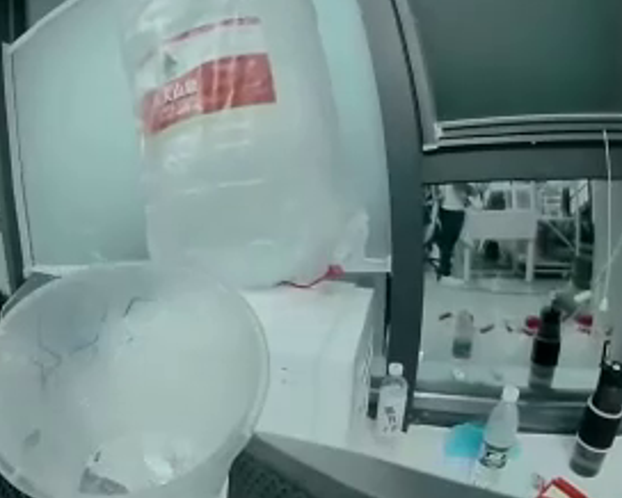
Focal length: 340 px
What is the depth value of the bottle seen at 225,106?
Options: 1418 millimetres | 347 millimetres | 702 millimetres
347 millimetres
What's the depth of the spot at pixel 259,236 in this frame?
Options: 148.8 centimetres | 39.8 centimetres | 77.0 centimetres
39.8 centimetres
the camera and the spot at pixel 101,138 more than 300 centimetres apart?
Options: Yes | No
No
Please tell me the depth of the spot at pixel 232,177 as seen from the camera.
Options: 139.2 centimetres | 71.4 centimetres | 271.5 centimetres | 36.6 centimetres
36.6 centimetres
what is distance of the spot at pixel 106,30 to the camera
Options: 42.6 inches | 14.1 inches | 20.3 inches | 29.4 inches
42.6 inches
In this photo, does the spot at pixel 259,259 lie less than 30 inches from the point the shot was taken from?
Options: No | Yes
Yes
